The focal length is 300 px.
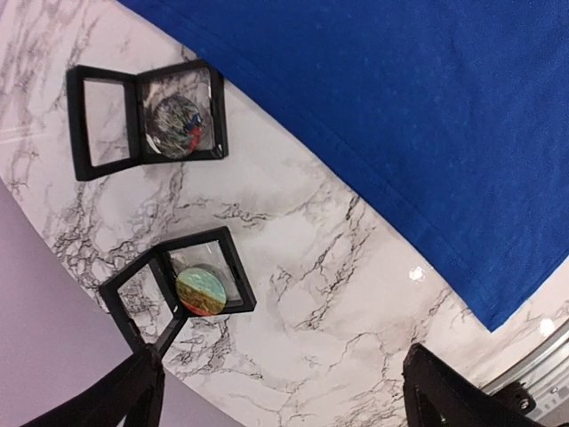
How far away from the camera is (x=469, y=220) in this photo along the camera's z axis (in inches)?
6.92

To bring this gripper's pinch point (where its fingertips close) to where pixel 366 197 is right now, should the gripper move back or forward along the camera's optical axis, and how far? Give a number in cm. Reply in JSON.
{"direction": "forward", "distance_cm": 9.6}

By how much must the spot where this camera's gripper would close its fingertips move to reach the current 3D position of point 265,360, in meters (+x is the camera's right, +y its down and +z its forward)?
(-0.015, 0.085, 0.159)

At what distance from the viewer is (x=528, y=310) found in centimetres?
18.2

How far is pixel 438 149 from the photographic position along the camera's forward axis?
169 mm

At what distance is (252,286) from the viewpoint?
9.06 inches

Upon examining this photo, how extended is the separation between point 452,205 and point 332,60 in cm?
11.9

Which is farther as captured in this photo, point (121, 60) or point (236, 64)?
point (121, 60)

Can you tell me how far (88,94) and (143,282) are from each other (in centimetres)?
18.0

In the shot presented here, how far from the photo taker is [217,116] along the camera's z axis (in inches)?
7.48

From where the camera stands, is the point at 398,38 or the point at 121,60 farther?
the point at 121,60

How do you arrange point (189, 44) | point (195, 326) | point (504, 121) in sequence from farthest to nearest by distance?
point (195, 326)
point (189, 44)
point (504, 121)

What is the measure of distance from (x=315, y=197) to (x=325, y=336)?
0.376 feet

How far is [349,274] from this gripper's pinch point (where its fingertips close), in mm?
125

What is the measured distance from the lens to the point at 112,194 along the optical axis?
23.9 centimetres

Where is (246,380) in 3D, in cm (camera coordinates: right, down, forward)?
(-3.5, 16.9, 26.5)

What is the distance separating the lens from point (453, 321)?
0.200 m

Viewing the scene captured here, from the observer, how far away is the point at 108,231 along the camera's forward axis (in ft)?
0.828

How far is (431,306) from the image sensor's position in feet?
0.658

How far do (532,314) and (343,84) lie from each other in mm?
236

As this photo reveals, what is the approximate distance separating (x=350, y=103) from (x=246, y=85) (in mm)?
67

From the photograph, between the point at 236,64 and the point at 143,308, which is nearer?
the point at 236,64

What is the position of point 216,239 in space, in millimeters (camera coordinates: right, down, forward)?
(-47, 22, 215)

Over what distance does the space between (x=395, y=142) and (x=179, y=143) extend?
5.55 inches

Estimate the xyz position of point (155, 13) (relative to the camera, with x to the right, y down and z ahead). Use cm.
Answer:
(-9.5, -14.7, 18.2)

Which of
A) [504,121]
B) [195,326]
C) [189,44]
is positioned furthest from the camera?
[195,326]

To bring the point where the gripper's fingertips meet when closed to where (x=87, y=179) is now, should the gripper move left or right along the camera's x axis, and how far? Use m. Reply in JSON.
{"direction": "left", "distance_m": 0.114}
